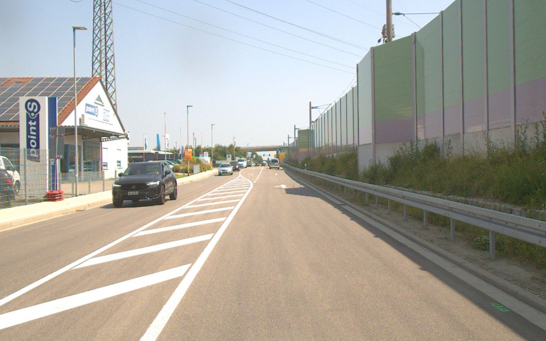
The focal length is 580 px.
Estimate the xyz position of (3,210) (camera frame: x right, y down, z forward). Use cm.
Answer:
(-910, 128, 2012)

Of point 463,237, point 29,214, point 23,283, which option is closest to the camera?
point 23,283

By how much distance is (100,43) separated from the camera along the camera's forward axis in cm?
6781

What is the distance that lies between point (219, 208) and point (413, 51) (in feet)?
39.5

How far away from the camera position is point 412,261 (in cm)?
918

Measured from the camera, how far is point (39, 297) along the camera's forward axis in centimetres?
702

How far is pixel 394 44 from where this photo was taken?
89.0 feet

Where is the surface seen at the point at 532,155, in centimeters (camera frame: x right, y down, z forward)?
(619, -33, 1369)

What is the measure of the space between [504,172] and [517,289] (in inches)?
253

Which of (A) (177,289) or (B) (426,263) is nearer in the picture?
(A) (177,289)

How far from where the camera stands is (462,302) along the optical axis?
6.45m

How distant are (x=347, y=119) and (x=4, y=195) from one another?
3171cm

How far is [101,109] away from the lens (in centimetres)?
5313

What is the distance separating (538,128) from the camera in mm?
14153

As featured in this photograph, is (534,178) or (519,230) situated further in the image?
(534,178)

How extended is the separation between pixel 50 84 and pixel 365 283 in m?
48.1

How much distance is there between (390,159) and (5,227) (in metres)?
16.2

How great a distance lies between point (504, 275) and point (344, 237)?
178 inches

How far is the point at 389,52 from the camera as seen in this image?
1081 inches

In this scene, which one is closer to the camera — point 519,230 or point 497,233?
point 519,230

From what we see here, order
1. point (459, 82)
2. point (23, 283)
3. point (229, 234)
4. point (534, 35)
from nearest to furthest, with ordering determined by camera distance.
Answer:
point (23, 283) < point (229, 234) < point (534, 35) < point (459, 82)

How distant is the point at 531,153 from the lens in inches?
541

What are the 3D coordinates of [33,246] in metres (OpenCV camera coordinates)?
(-4.85, 1.46, 12.08)
